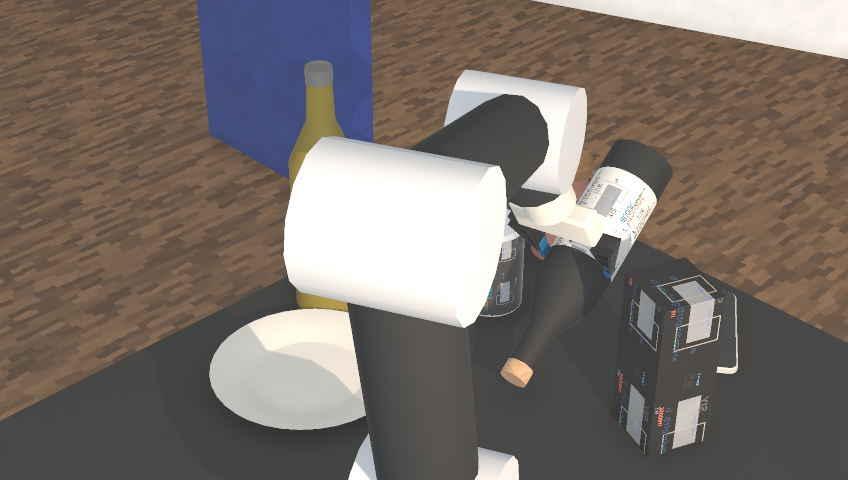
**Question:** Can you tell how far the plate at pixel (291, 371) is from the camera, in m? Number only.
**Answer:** 1.49

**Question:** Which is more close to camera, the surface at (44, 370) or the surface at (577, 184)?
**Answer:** surface at (577, 184)

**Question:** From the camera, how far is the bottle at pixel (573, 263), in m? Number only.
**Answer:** 1.46

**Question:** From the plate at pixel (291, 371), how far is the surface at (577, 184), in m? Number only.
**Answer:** 0.41

